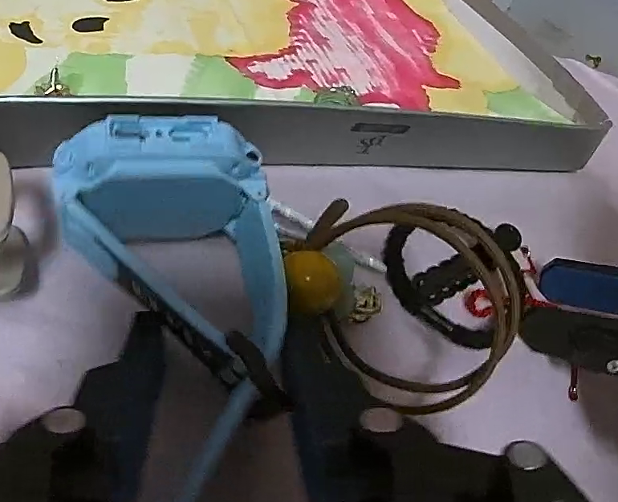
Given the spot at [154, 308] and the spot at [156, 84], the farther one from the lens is the spot at [156, 84].
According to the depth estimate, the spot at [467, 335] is 154 millimeters from the camera.
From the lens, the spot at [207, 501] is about 104 millimeters away.
